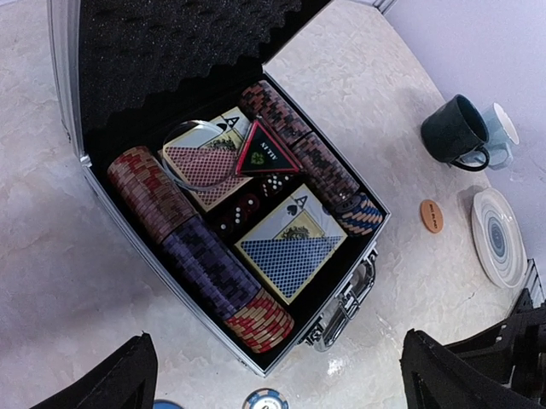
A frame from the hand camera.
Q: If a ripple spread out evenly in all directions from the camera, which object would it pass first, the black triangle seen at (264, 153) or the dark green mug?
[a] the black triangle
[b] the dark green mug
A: a
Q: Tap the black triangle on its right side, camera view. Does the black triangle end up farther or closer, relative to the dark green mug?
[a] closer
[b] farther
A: b
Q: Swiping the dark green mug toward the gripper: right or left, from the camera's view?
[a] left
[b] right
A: a
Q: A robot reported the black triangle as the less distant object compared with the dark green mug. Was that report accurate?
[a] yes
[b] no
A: a
